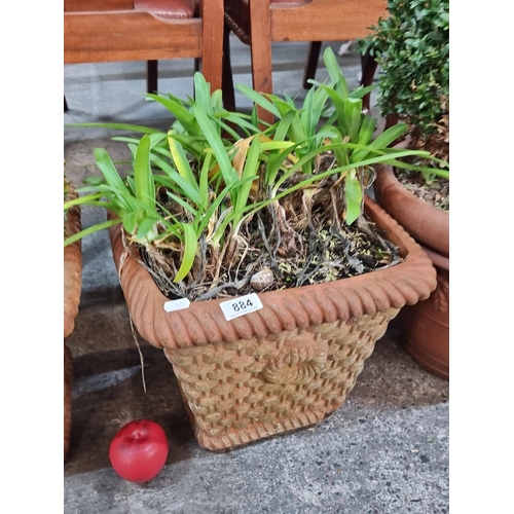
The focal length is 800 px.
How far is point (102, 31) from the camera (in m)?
1.267
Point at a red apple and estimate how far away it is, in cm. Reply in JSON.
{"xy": [139, 450], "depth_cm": 102.3}
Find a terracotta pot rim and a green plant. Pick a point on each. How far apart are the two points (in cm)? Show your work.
Terracotta pot rim: at (276, 302), depth: about 96.3 cm
Green plant: at (247, 187), depth: about 99.7 cm
Difference in the image plane: about 14.6 cm
Depth difference = 99.7 - 96.3 = 3.4 cm
Total distance = sqrt(difference in the image plane^2 + depth difference^2) = sqrt(14.6^2 + 3.4^2) = 15.0 cm
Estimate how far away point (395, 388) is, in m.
1.236
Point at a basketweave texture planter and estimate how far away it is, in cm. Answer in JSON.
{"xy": [273, 343], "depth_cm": 100.4}
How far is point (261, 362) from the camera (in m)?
1.026
